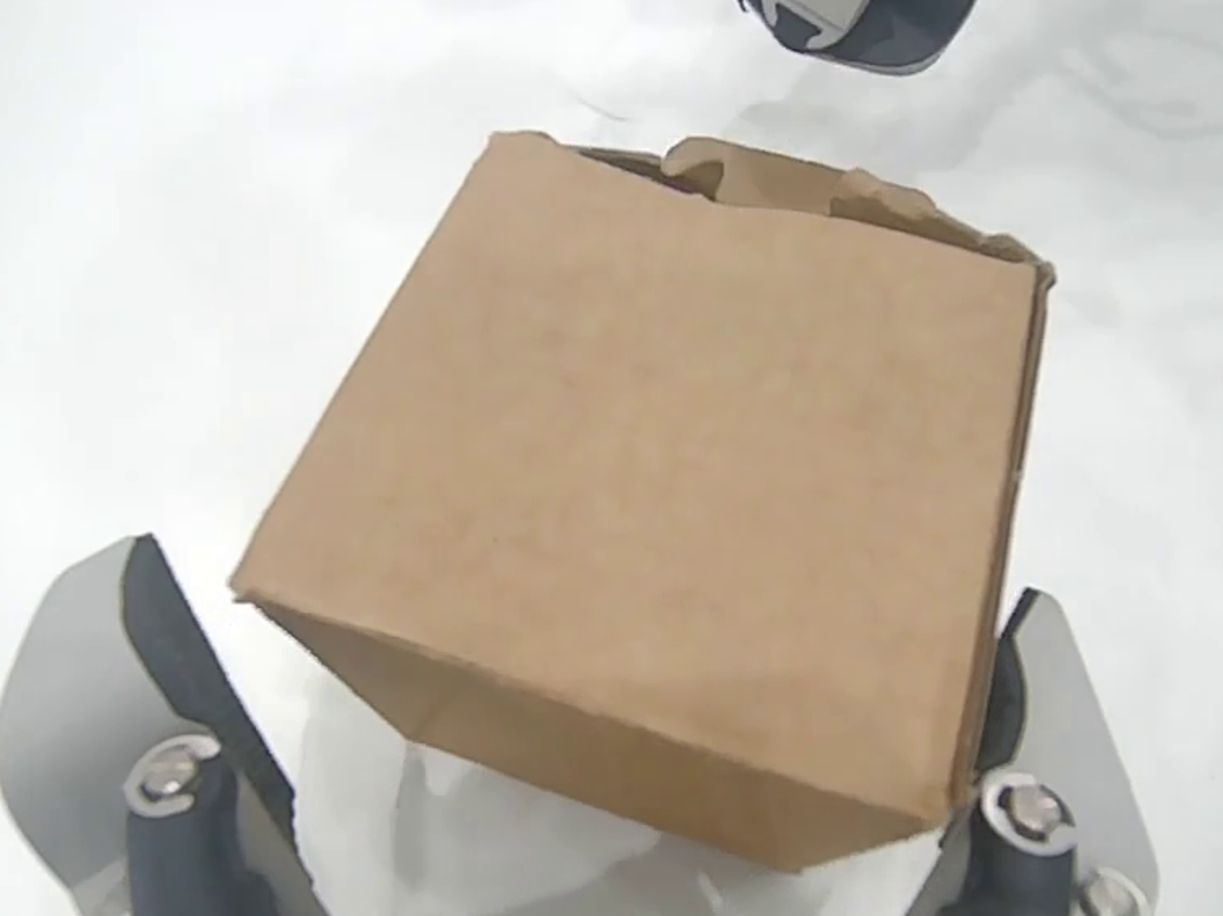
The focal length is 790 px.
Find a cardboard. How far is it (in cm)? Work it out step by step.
Position in the image: (649, 509)
Endpoints: (356, 363), (1000, 582)
Span in the image = √((1000 − 356)² + (582 − 363)²) = 680 px
Real span ≈ 8.5 cm
Depth = focal length × real span / span in the image = 790 × 8.5 / 680 = 9.9 cm
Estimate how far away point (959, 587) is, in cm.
9.1
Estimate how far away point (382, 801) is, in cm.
15.9
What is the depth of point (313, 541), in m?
0.093
